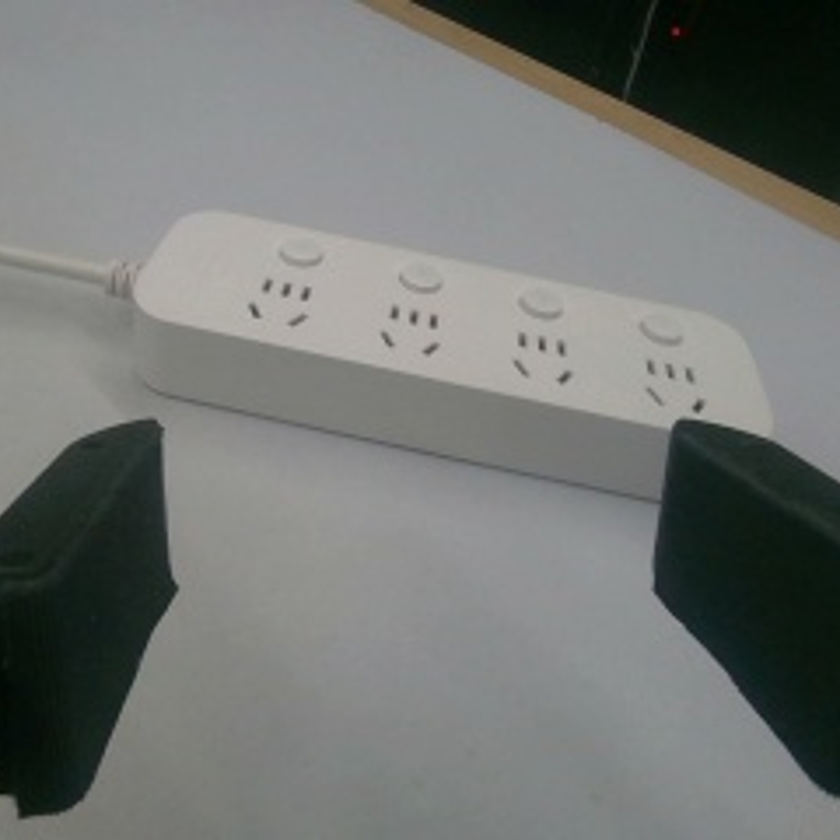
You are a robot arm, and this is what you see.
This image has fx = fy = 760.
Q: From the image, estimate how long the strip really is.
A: 19.4 cm.
